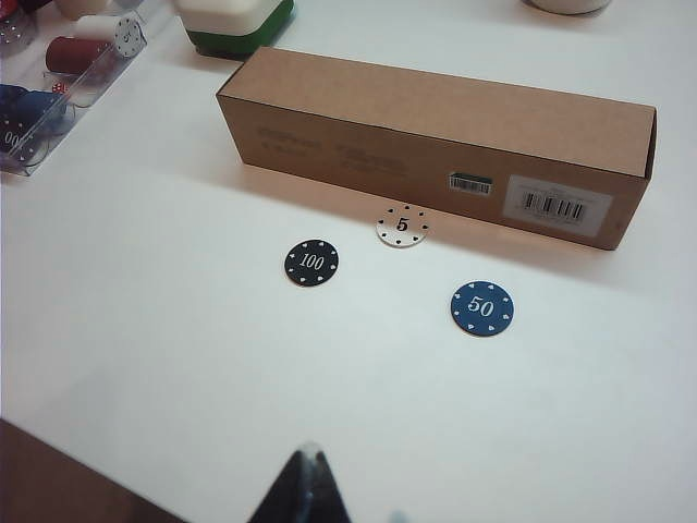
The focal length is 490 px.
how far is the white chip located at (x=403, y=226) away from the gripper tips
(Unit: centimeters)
27.2 centimeters

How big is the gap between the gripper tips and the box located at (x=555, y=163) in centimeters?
25.1 centimeters

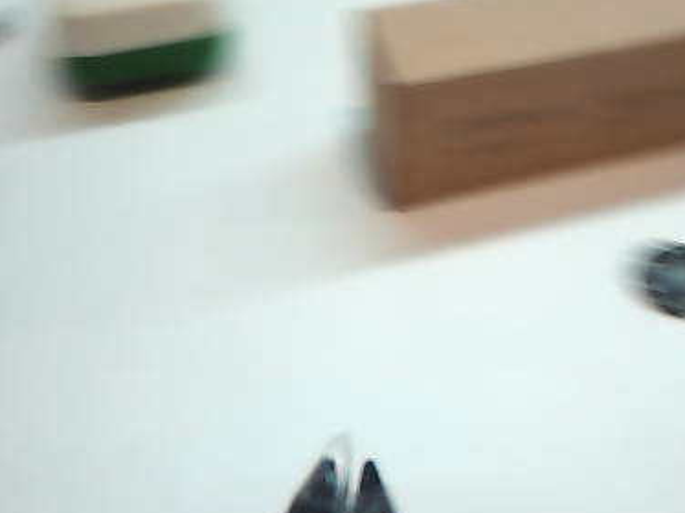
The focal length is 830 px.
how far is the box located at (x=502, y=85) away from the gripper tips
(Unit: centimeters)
25.5 centimeters

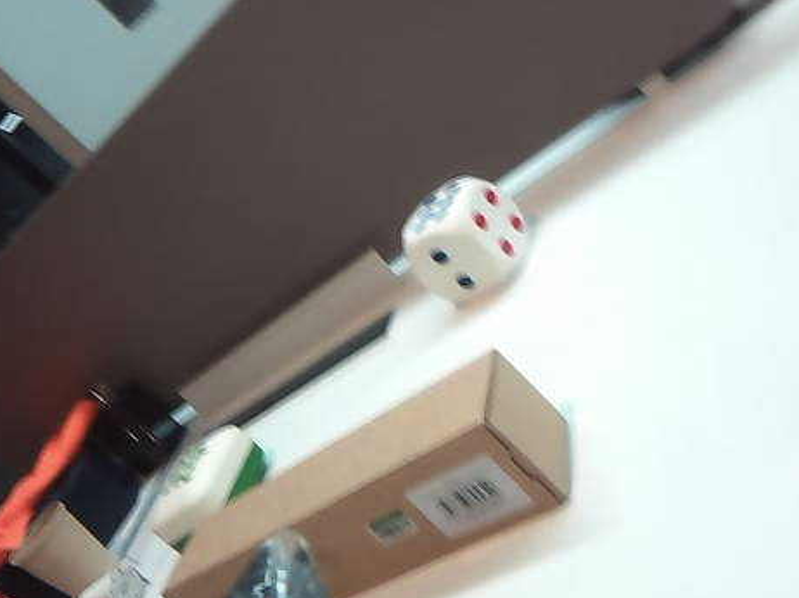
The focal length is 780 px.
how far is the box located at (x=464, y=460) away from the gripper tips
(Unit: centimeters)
33.6 centimeters

